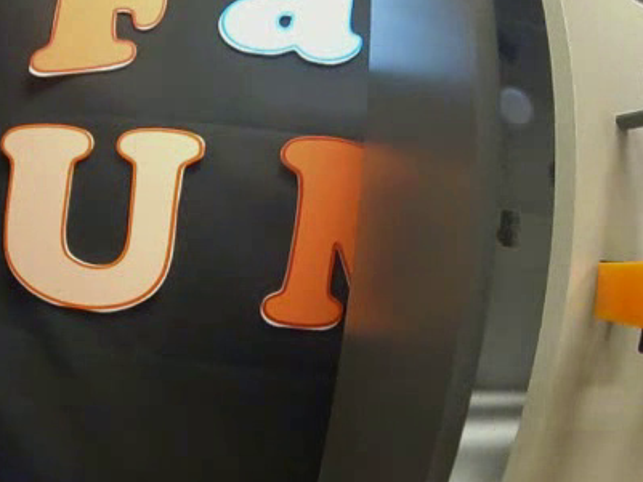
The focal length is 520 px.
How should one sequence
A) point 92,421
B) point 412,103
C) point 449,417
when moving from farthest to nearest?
point 92,421 > point 412,103 > point 449,417

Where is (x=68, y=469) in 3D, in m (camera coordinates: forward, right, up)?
(0.694, -0.408, -0.435)

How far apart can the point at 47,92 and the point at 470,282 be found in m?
0.745

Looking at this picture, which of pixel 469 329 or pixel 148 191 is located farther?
pixel 148 191

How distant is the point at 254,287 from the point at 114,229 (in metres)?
0.232

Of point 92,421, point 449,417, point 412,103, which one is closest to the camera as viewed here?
point 449,417

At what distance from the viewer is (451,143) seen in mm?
335

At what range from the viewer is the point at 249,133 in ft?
2.467

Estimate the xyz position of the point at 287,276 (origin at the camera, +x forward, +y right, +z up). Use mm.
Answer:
(731, -48, -57)

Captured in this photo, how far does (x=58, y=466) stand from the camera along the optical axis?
69.3 cm

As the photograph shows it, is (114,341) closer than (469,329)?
No

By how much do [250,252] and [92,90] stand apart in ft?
1.287

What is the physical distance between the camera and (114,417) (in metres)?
0.700

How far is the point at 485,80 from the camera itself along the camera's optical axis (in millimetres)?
291

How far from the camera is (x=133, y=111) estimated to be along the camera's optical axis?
73.5 cm

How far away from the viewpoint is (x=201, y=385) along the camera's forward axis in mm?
717

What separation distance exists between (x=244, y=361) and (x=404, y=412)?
41.7 cm

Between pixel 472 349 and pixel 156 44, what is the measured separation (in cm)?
73.1

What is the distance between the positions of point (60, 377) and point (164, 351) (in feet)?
0.597

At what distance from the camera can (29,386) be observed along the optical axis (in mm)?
694

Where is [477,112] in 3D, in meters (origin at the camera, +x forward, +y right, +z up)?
(0.294, 0.097, 0.088)

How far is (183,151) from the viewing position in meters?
0.732

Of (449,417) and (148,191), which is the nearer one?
(449,417)
